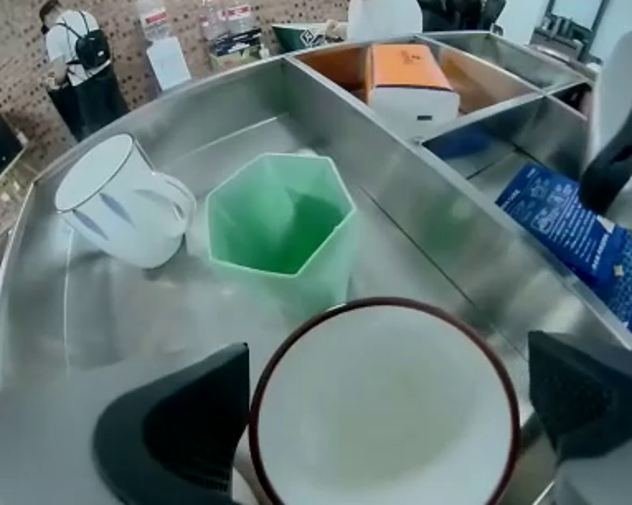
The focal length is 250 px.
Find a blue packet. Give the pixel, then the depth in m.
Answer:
(576, 231), 0.135 m

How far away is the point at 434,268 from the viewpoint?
178 mm

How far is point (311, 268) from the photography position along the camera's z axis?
104 mm

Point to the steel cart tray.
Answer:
[111, 317]

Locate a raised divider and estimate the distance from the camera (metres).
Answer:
(408, 177), 0.155 metres

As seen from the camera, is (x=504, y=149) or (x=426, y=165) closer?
(x=426, y=165)

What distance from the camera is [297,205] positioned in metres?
0.160

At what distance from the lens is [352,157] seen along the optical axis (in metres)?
0.218

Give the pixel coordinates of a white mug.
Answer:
(124, 198)

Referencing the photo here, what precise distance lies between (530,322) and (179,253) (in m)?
0.282

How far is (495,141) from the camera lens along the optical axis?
18.7 cm

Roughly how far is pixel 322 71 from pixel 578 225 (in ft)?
1.164

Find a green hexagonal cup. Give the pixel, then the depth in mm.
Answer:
(279,221), 170 mm

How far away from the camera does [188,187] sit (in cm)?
27.5

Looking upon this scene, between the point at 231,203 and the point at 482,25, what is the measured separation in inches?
157.62

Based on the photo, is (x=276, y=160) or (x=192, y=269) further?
(x=192, y=269)

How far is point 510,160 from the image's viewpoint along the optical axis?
0.720ft

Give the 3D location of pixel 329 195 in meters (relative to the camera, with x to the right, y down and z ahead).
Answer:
(0.006, -0.031, 0.135)

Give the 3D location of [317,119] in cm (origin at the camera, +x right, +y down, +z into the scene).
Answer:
(-0.4, -14.0, 24.8)

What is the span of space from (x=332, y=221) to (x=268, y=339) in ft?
0.309

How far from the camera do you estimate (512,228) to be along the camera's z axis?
98 mm
